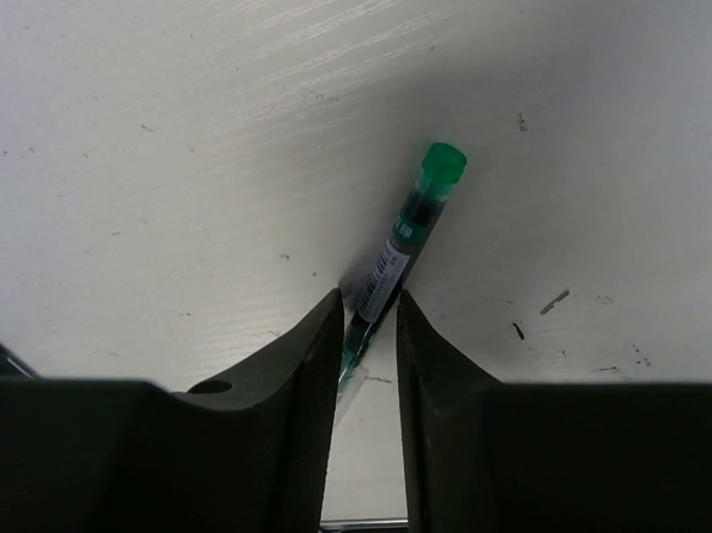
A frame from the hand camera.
the green-capped pen at (420, 211) horizontal offset from tool tip - right 1.4 cm
the green-capped pen at (420, 211) depth (from camera) - 11.6 cm
